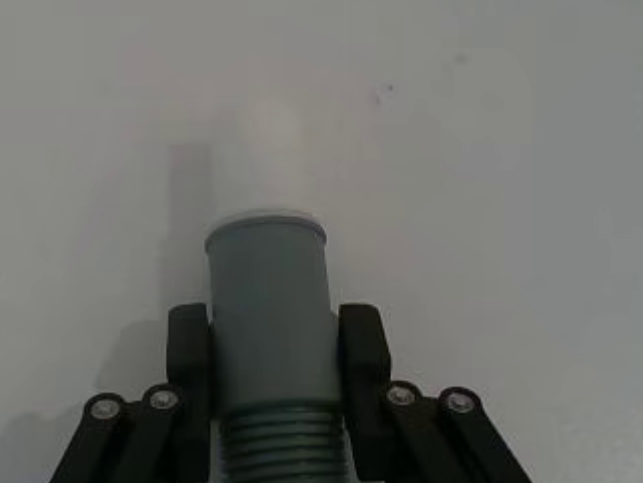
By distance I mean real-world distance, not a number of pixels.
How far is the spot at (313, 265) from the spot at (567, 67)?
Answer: ~9.6 centimetres
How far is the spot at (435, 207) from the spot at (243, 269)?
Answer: ~5.8 centimetres
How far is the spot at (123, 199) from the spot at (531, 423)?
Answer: ~10.7 centimetres
